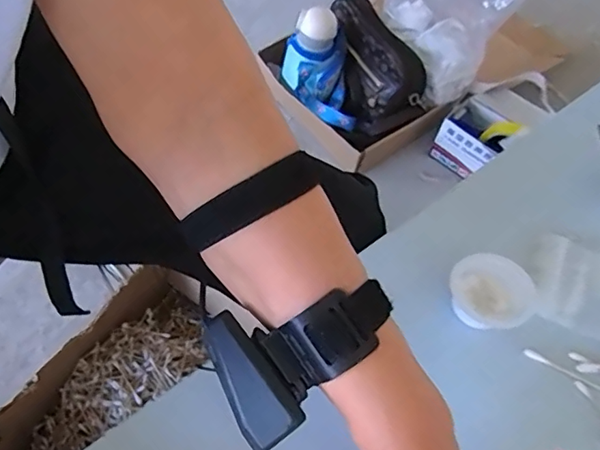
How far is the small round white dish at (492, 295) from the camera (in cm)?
36.7
